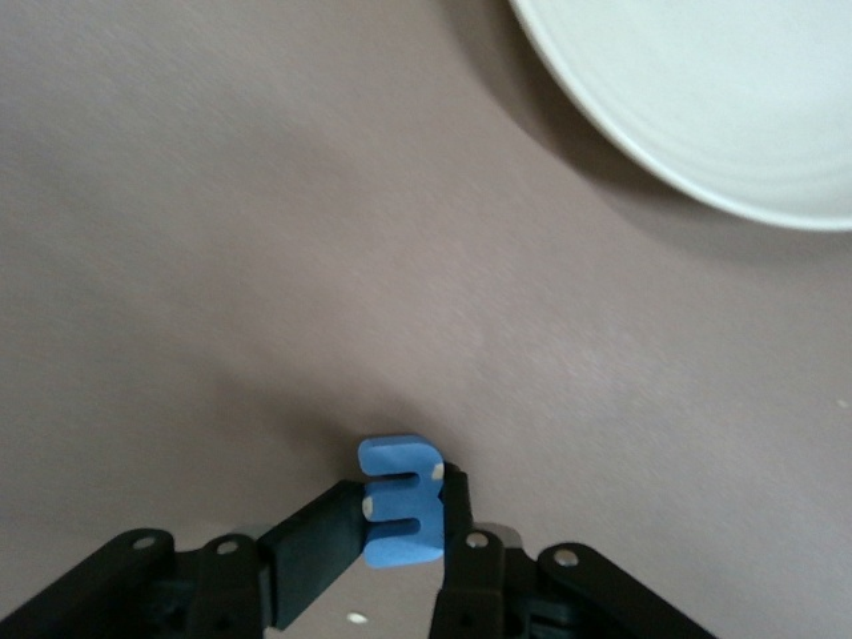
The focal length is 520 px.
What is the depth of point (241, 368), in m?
0.143
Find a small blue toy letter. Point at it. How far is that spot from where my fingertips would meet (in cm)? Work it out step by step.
Where the fingertips would meet: pixel (397, 520), depth: about 16.4 cm
Small blue toy letter: pixel (400, 499), depth: about 14.6 cm
Ahead = object depth - fingertip depth = 14.6 - 16.4 = -1.8 cm
Right of the fingertips: about 0.2 cm
Down from the fingertips: about -1.3 cm
Distance = sqrt(ahead^2 + right^2 + down^2) = sqrt((-1.8)^2 + 0.2^2 + (-1.3)^2) = 2.2 cm
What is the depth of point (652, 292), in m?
0.160
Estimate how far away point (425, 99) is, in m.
0.141
